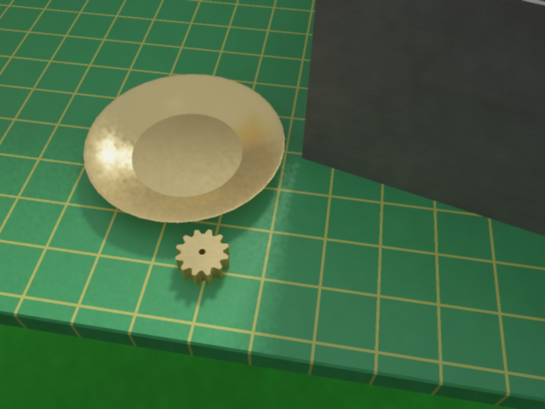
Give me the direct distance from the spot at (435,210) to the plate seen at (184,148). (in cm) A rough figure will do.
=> 26 centimetres
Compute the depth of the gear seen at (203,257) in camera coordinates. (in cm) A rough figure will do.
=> 46 centimetres
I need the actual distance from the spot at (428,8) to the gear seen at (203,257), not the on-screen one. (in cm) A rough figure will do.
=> 27 centimetres
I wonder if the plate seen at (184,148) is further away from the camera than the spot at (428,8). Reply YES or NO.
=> YES
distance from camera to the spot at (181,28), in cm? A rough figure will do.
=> 69 centimetres
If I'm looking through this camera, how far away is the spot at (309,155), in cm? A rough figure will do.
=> 55 centimetres
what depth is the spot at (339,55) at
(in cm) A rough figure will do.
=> 44 centimetres
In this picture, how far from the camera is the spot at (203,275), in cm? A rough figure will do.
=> 46 centimetres
